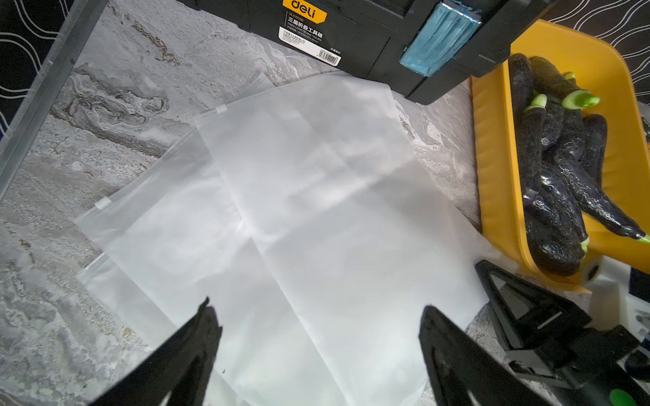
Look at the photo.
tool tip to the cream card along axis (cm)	Cream card not visible
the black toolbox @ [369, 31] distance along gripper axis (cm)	23.0
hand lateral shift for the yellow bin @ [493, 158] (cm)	right 23.4
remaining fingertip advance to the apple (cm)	Not in the image
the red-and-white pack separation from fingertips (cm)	No red-and-white pack in view
